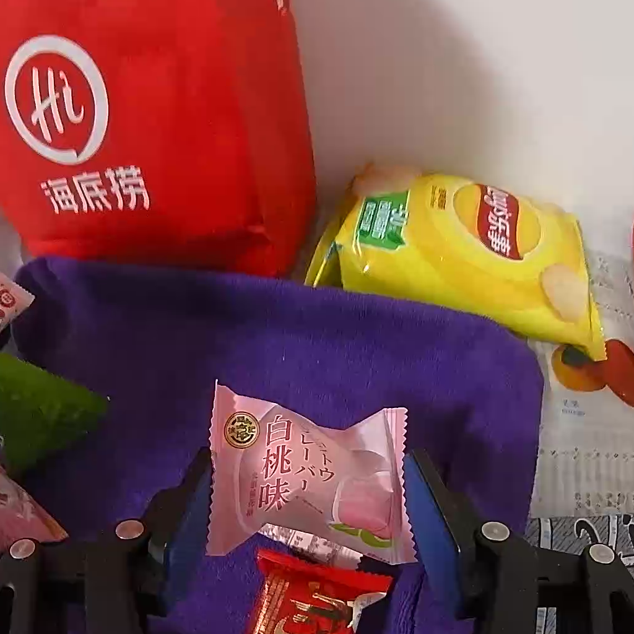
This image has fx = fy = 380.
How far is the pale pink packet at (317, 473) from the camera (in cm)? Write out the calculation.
Actual size ≈ 5.4 cm
Edge pixels: (213, 468), (403, 478)
Size in the image = √((403 - 213)² + (478 - 468)²) = 190 px
Distance from the camera = focal length · actual size / size in the image = 380 · 5.4 / 190 = 10.8 cm
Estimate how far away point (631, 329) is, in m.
0.208
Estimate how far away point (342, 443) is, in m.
0.107
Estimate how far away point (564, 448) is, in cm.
17.0
